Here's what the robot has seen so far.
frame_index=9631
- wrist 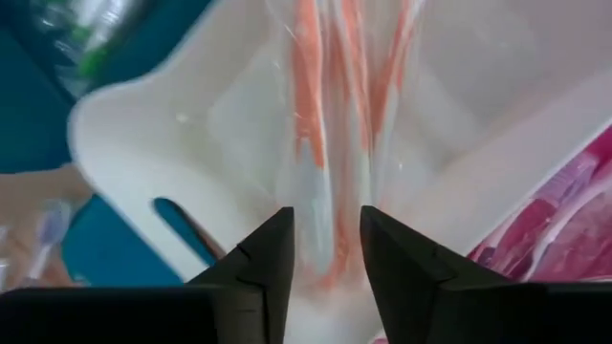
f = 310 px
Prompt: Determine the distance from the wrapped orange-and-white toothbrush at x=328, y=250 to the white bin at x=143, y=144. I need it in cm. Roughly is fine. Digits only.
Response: 10

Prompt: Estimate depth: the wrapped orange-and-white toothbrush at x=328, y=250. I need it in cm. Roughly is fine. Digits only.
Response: 13

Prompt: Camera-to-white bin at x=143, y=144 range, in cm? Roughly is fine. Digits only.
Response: 14

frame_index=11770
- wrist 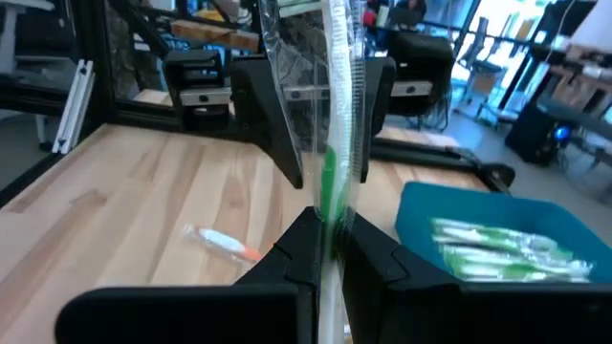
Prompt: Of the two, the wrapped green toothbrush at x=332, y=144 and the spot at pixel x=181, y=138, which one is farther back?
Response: spot at pixel x=181, y=138

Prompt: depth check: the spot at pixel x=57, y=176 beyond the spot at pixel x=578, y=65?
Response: no

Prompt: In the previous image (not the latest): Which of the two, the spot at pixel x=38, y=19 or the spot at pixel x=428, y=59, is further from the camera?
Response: spot at pixel x=38, y=19

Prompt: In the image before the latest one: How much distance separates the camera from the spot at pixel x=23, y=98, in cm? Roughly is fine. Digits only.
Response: 18

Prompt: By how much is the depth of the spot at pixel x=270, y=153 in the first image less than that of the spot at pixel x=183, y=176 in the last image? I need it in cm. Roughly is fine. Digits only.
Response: 27

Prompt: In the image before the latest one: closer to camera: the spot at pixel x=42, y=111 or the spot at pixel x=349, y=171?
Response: spot at pixel x=349, y=171

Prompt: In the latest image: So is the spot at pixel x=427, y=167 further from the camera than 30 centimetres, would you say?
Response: yes

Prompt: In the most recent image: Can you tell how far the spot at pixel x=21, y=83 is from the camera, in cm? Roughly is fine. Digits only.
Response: 55

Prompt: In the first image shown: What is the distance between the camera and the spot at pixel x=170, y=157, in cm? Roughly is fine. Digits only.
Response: 17

